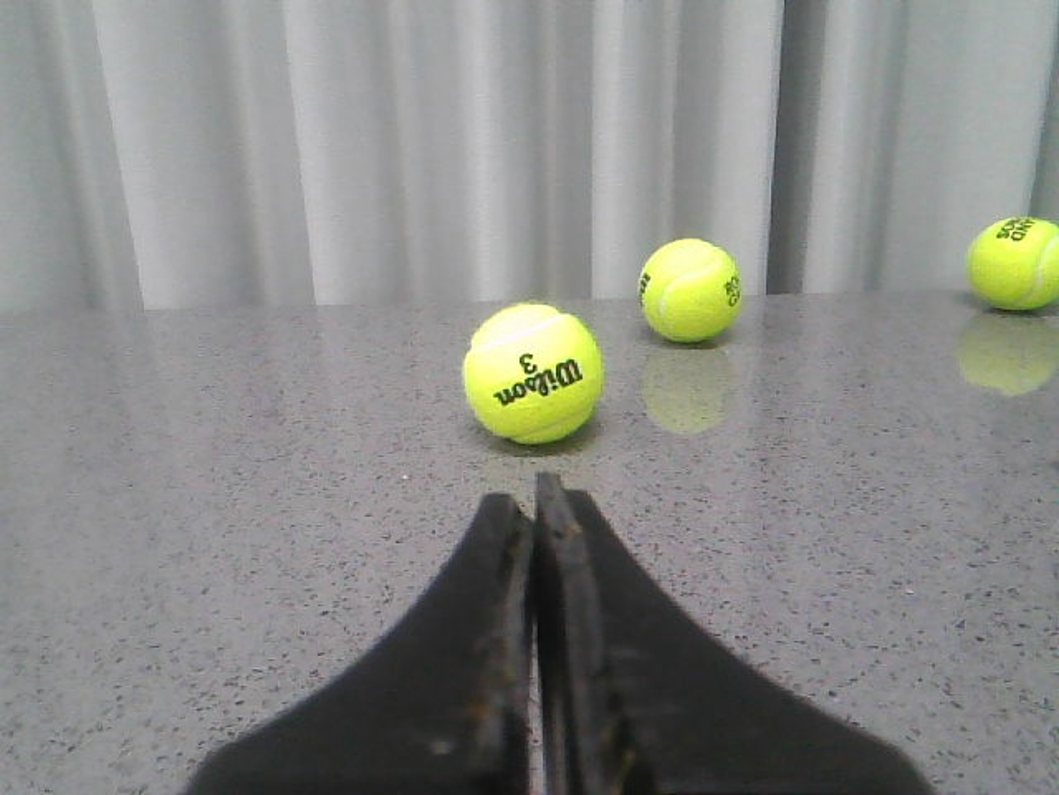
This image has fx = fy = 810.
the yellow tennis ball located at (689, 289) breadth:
6.4 centimeters.
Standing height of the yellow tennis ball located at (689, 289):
6.3 centimeters.
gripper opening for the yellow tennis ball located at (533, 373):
6.7 centimeters.
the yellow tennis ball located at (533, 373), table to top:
6.5 centimeters.
